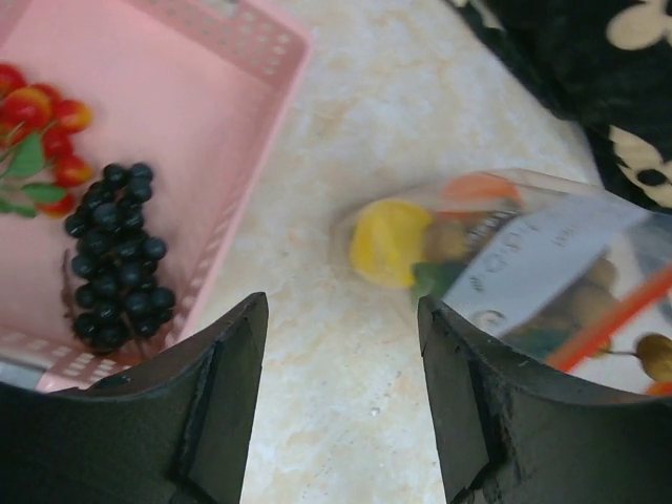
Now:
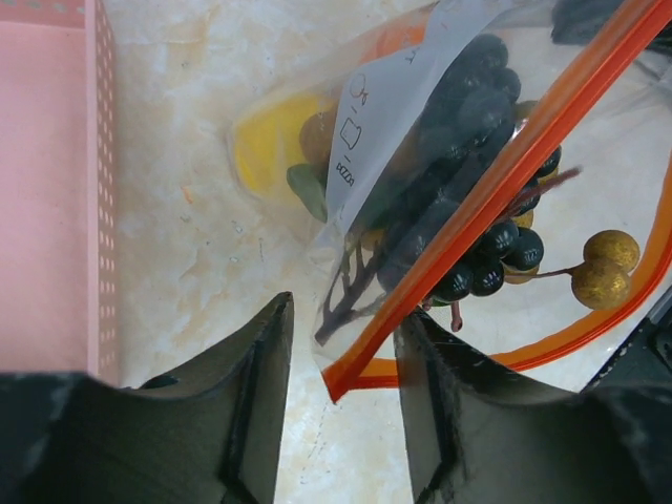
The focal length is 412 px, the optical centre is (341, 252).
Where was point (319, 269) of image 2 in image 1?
[369, 325]
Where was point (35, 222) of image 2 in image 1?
[174, 218]
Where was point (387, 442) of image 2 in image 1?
[377, 483]
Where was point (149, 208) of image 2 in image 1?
[260, 235]
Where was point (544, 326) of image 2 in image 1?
hidden
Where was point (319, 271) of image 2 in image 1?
[368, 327]
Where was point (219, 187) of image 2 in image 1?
[316, 236]
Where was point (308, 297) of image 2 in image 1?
[353, 345]
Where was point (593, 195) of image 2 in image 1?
hidden
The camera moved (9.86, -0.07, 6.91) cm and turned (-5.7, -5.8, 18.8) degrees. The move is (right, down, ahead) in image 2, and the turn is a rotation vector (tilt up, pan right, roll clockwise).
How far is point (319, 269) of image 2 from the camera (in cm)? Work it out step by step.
Same point in image 1: (369, 325)
Lens distortion: small
With the camera's turn undone = (369, 325) rotated by (5.7, 5.8, -18.8) degrees = (426, 265)
Disparity in x = 426 − 319 = 107 px
Pixels from centre = 426 − 341 = 85 px
Depth = (focal length × move right − pixels from centre × move ahead) / disparity = (412 × 9.86 − 85 × 6.91) / 107 = (4062.32 − 587.35) / 107 = 3474.97 / 107 = 32.5 cm
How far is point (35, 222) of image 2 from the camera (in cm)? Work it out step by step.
Same point in image 1: (174, 218)
Lens distortion: small
With the camera's turn undone = (174, 218) rotated by (5.7, 5.8, -18.8) degrees = (211, 227)
Disparity in x = 211 − 35 = 176 px
Pixels from centre = 211 − 341 = -130 px
Depth = (focal length × move right − pixels from centre × move ahead) / disparity = (412 × 9.86 − (-130) × 6.91) / 176 = (4062.32 − (-898.3)) / 176 = 4960.62 / 176 = 28.2 cm
